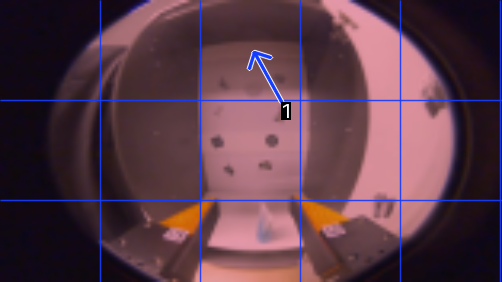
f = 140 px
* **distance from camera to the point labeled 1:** 0.385 meters
